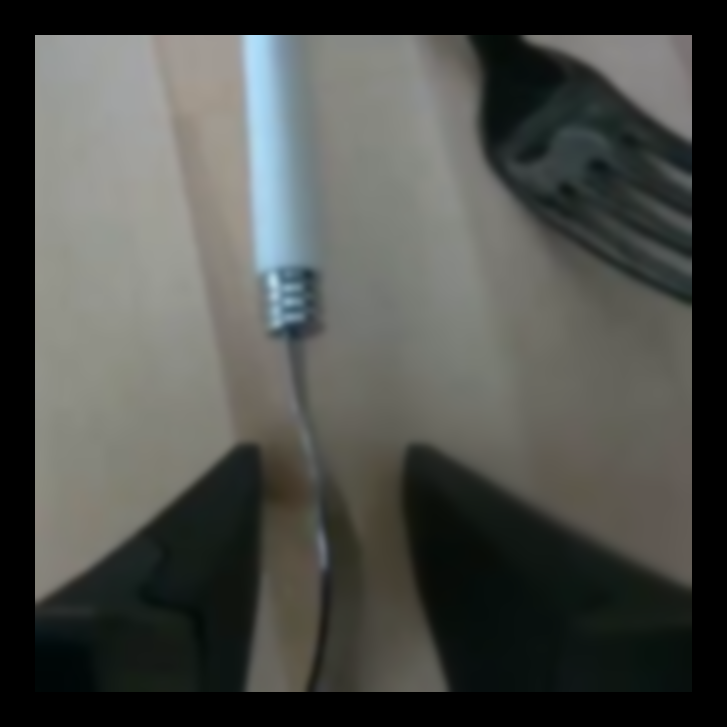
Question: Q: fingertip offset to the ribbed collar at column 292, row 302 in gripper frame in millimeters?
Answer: left: 7 millimeters, then up: 27 millimeters, then forward: 6 millimeters

